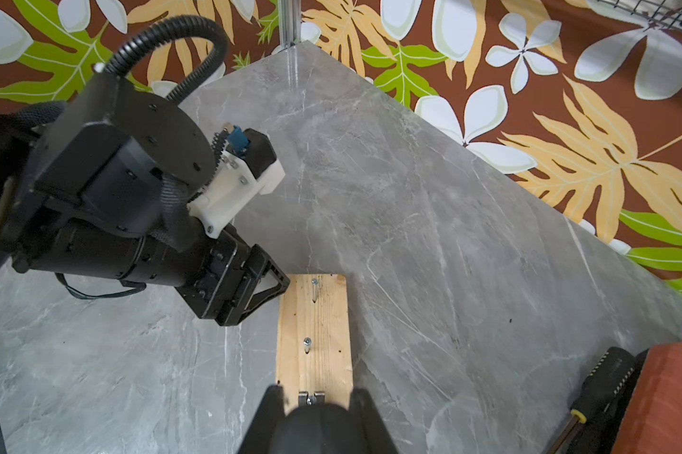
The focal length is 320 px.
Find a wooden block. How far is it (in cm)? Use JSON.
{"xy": [320, 370], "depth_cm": 32.4}
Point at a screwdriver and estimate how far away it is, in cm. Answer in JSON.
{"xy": [602, 385], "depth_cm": 33.8}
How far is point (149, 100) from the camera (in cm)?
18.0
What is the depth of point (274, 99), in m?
0.62
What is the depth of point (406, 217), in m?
0.48
